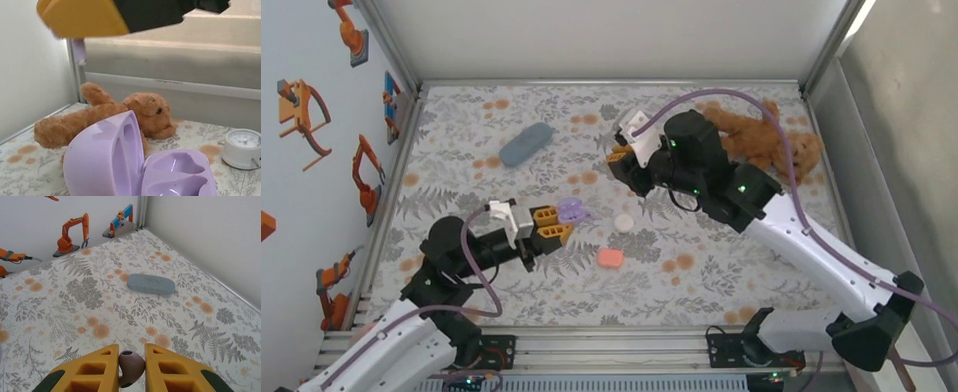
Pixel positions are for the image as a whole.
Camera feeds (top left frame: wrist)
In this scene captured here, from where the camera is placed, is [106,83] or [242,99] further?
[106,83]

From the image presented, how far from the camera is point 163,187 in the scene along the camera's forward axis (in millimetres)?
77

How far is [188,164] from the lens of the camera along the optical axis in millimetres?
89

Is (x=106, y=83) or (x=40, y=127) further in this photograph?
(x=106, y=83)

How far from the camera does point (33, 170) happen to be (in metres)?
0.655

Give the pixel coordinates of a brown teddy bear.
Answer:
(151, 113)

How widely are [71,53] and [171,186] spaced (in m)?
0.931

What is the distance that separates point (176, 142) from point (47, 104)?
0.435 meters

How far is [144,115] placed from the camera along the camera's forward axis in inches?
27.65

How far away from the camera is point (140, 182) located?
3.26 inches

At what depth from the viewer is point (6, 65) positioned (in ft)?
2.736

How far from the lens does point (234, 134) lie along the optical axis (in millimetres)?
626

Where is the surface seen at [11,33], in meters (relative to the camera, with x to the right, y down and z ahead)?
(-0.289, -0.157, 0.830)

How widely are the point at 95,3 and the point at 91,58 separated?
2.924ft

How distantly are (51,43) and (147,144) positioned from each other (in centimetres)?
44.6

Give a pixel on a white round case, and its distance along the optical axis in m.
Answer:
[244, 148], 0.573 m

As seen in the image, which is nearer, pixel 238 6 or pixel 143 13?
pixel 143 13

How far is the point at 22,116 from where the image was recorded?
0.896 m

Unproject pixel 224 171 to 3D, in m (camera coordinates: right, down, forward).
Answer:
(0.180, 0.140, 0.588)
